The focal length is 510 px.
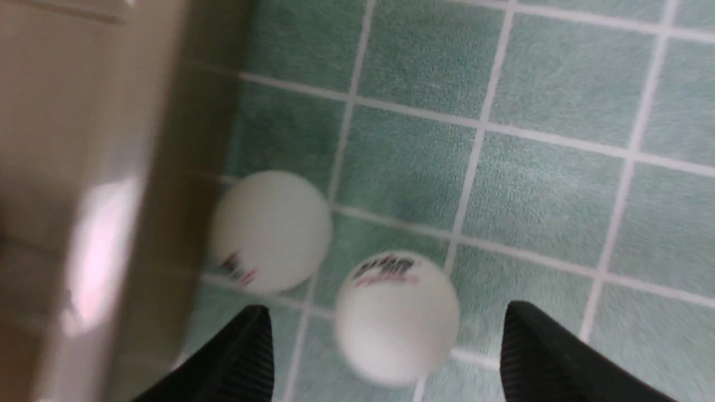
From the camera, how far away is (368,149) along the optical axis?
0.184m

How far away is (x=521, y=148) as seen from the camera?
0.567 ft

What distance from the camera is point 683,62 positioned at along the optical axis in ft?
0.528

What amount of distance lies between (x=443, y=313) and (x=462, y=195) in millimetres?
46

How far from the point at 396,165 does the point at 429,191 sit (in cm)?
1.5

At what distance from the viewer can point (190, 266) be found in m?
0.195

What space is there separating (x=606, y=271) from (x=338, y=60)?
0.118 metres

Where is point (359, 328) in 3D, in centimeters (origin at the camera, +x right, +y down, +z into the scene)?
(-0.3, 3.6, 15.3)

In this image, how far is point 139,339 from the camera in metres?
0.160

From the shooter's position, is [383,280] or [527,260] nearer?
[383,280]

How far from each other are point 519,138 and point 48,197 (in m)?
0.192

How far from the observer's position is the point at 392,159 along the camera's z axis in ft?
0.599

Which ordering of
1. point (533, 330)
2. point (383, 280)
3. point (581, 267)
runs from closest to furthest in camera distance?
point (533, 330) < point (383, 280) < point (581, 267)

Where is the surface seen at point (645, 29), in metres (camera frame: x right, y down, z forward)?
(0.089, -0.058, 0.163)

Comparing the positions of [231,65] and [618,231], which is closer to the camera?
[618,231]

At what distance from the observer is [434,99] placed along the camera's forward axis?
0.178m

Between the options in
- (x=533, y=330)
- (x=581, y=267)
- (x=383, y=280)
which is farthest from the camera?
(x=581, y=267)

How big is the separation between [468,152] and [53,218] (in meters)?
0.174

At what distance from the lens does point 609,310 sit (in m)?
0.169

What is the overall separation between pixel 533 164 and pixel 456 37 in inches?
2.03

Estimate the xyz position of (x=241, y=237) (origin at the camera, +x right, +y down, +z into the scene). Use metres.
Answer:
(-0.039, 0.008, 0.155)

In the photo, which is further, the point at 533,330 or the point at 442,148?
the point at 442,148

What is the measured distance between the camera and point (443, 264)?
0.593 feet
